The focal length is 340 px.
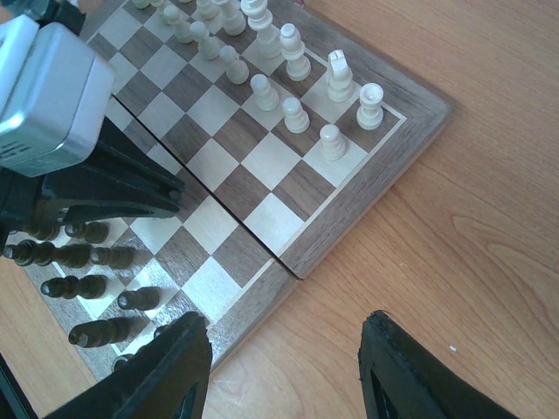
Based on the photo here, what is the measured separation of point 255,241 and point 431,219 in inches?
4.56

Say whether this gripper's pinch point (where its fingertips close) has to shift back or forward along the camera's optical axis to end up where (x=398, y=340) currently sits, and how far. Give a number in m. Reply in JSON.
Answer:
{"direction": "back", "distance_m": 0.025}

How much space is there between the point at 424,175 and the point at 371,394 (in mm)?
180

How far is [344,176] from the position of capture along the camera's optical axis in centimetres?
21.7

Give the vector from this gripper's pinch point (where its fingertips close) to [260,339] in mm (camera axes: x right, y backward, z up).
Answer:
(-14, -138, -55)

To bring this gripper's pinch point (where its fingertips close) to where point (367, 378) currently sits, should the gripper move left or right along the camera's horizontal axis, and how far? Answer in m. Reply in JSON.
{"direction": "right", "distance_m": 0.021}

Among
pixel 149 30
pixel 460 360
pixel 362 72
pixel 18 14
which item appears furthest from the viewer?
pixel 149 30

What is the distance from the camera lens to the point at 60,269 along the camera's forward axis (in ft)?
0.825

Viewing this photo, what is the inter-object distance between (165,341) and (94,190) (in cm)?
12.5

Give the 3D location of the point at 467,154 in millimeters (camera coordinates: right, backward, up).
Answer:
(125, -227, 37)

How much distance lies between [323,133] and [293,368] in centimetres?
15.3

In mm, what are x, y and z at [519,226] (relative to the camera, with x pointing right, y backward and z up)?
(149, -211, -11)

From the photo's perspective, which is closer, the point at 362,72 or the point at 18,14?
the point at 18,14

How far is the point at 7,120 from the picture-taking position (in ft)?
0.322

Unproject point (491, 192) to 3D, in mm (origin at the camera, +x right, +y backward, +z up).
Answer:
(136, -219, 11)

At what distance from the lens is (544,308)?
7.86 inches

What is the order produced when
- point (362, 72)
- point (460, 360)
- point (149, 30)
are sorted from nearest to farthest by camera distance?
1. point (460, 360)
2. point (362, 72)
3. point (149, 30)

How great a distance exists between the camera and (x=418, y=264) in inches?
8.67

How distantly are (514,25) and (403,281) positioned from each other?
0.642 feet

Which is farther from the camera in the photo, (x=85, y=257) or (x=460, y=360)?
(x=85, y=257)

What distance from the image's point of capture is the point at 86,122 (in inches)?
4.41

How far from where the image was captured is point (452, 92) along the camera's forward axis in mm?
238

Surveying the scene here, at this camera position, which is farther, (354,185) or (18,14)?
(354,185)

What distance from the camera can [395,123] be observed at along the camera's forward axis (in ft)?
0.713

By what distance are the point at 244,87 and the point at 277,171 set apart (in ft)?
0.230

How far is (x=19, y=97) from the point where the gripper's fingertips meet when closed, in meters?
0.102

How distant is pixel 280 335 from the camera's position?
0.757ft
